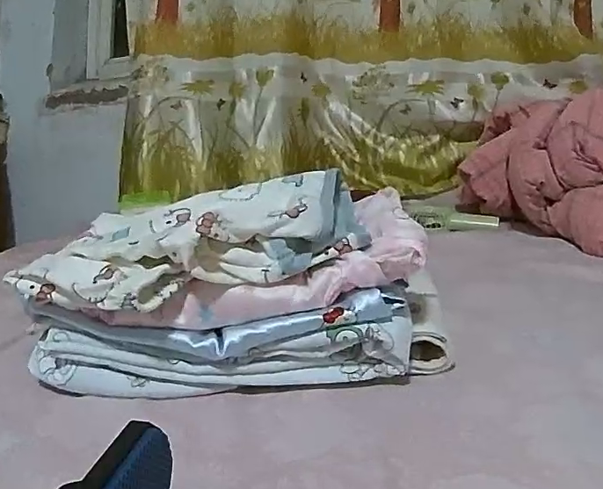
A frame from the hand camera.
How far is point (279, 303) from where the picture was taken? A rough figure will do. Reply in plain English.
Relative to the camera, point (279, 303) sits at a depth of 0.35 m.
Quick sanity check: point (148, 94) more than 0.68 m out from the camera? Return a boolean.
True
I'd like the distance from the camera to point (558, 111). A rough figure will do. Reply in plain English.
The depth at point (558, 111) is 0.81 m.
